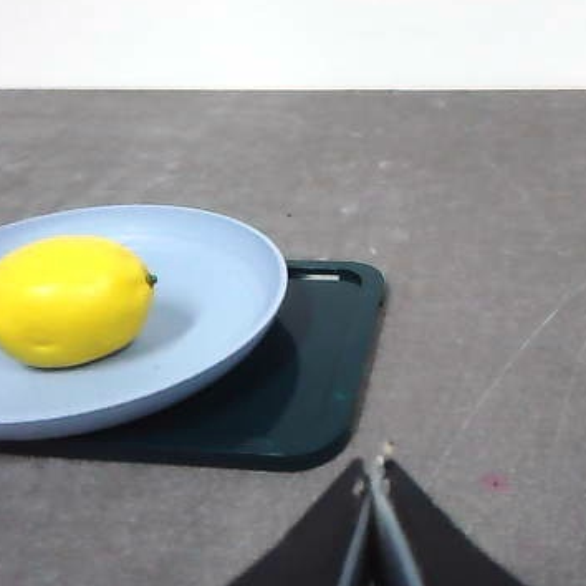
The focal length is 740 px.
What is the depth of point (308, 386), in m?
0.342
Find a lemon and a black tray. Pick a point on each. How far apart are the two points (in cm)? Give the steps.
Lemon: at (63, 302), depth ≈ 31.9 cm
Black tray: at (280, 411), depth ≈ 32.7 cm
Gap across the image ≈ 10.3 cm
Depth gap = 32.7 − 31.9 = 0.8 cm
Distance = √(gap across the image² + depth gap²) = √(10.3² + 0.8²) = 10.3 cm
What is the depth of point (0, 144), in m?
0.639
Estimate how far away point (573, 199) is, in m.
0.513
